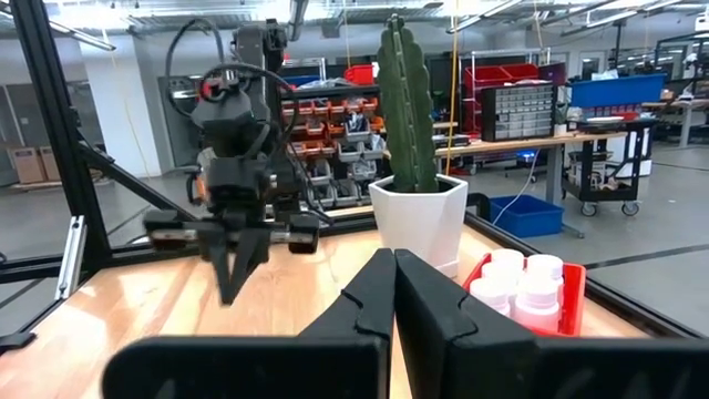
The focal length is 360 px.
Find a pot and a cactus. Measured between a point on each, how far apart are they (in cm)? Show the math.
Pot: at (419, 217), depth ≈ 48.3 cm
Cactus: at (407, 104), depth ≈ 48.1 cm
Difference in the image plane ≈ 15.2 cm
Depth difference = 48.3 - 48.1 = 0.2 cm
Distance = √(difference in the image plane² + depth difference²) = √(15.2² + 0.2²) = 15.2 cm
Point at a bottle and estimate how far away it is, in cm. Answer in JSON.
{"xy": [537, 311], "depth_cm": 34.9}
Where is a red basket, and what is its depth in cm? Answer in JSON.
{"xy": [574, 272], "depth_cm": 41.5}
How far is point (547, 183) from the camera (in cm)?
304.1
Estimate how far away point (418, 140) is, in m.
0.49
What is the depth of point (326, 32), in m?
4.81
